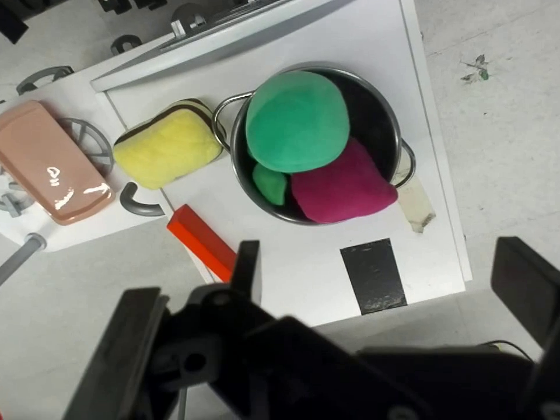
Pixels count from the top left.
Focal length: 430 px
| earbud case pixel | not found |
| camera-nearest of pixel (366, 53) and pixel (27, 81) | pixel (366, 53) |
| green plushie visible | yes |
| pot in frame | yes |
